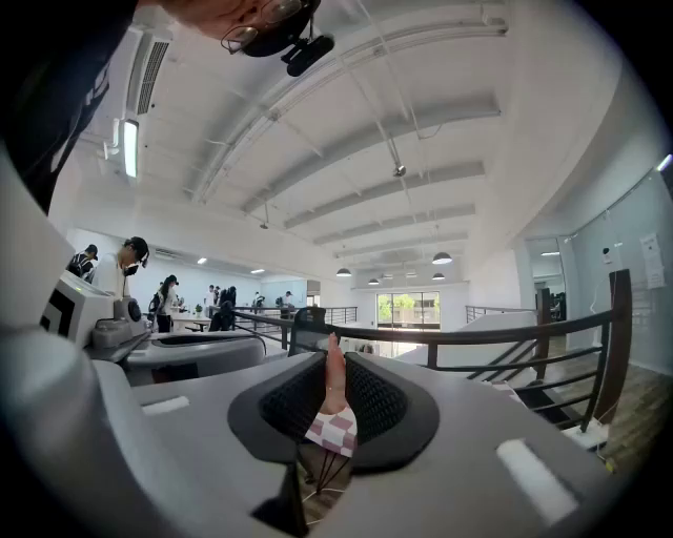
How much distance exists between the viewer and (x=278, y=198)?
348.2cm

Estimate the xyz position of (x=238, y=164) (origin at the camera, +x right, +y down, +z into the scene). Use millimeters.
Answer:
(-1813, -2005, 2306)

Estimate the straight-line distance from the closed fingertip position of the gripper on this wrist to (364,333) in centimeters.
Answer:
109.8

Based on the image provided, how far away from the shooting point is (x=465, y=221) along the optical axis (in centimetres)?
369.7

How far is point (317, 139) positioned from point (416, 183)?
2.18 meters

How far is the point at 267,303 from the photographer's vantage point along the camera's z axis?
527.2cm

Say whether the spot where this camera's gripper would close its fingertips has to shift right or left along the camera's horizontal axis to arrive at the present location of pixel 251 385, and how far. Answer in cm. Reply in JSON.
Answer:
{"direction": "left", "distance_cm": 3.2}

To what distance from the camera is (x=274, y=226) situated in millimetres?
4466

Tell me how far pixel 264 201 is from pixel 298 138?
173.2 centimetres

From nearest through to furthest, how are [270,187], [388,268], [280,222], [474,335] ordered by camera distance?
[474,335] < [270,187] < [280,222] < [388,268]

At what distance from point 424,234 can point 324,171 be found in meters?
3.78

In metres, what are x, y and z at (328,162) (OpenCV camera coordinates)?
(-0.146, -1.914, 2.409)

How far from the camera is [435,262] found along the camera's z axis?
3.58 meters

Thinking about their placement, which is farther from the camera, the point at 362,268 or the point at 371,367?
the point at 362,268

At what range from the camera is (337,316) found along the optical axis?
20.495 feet

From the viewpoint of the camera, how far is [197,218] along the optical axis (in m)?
3.13

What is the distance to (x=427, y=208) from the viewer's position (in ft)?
12.19

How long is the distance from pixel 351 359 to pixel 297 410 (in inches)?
1.74

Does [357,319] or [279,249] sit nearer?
[279,249]

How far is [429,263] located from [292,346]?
19.483ft

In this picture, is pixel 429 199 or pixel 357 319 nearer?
pixel 429 199

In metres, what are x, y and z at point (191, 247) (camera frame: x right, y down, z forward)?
(-3.573, -0.645, 3.095)

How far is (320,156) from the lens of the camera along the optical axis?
2.34m

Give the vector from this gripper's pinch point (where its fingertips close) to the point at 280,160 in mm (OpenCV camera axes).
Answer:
(-1013, -2091, 2311)

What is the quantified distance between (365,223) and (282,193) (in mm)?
2548

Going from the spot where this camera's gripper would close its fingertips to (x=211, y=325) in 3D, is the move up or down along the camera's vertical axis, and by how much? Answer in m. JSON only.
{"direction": "down", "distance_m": 0.721}

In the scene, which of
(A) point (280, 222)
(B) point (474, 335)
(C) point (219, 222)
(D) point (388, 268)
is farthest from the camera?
(D) point (388, 268)
